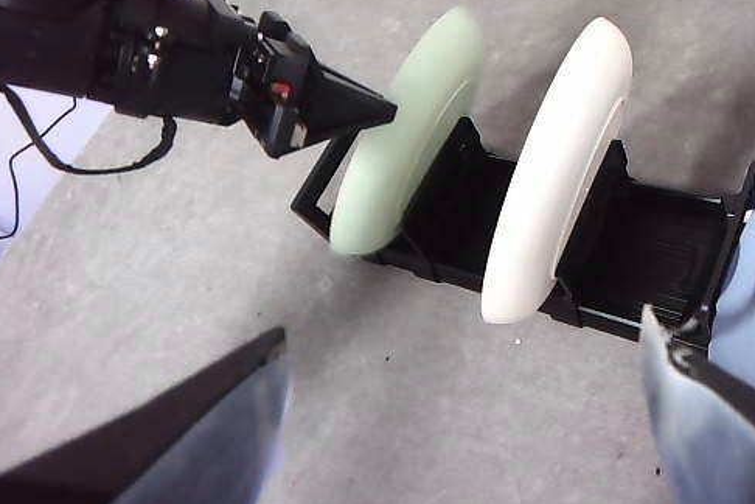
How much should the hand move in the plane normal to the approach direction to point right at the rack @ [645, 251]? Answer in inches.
Right by 4.9 in; down by 5.2 in
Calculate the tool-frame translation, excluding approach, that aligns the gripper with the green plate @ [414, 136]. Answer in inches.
Left by 1.4 in; down by 1.7 in
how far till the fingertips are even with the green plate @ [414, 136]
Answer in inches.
12.3 in
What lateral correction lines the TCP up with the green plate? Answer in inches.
Left by 1.4 in
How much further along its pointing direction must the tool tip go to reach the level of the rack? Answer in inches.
13.0 in
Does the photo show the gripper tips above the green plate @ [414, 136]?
No
